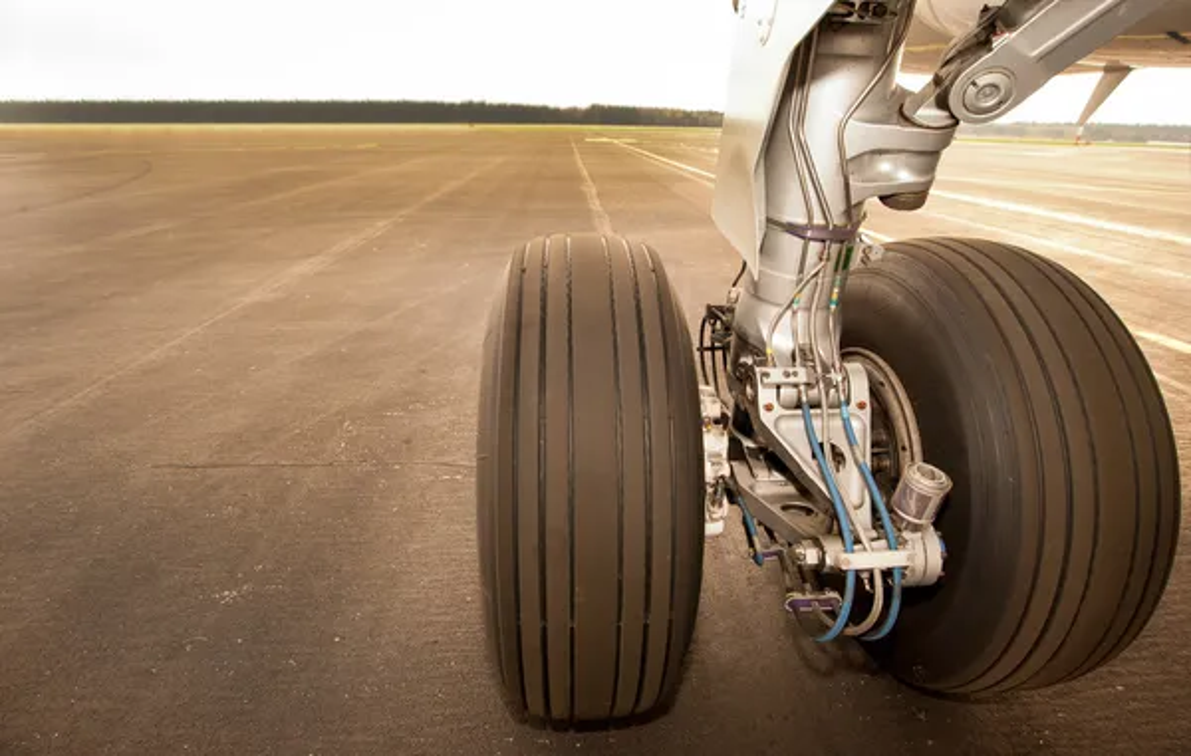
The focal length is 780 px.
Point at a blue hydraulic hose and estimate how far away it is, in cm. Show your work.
Location: (884, 524)
Opposite edges: (844, 401), (888, 633)
Apparent span = √((888 − 844)² + (633 − 401)²) = 236 px
Physical span ≈ 52.1 cm
Distance = focal length × physical span ÷ apparent span = 780 × 52.1 ÷ 236 = 172.2 cm
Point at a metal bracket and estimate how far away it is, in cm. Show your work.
Location: (796, 441)
Opposite edges: (767, 368), (870, 520)
Apparent span = √((870 − 767)² + (520 − 368)²) = 184 px
Physical span ≈ 43.5 cm
Distance = focal length × physical span ÷ apparent span = 780 × 43.5 ÷ 184 = 184.4 cm
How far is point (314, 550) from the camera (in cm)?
259.1
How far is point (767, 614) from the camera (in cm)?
231.8
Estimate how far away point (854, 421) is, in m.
1.865
